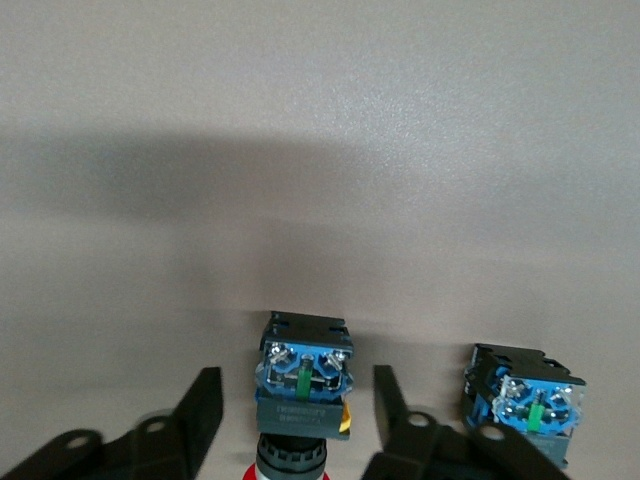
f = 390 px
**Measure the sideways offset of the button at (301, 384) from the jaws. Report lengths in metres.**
right 0.003 m

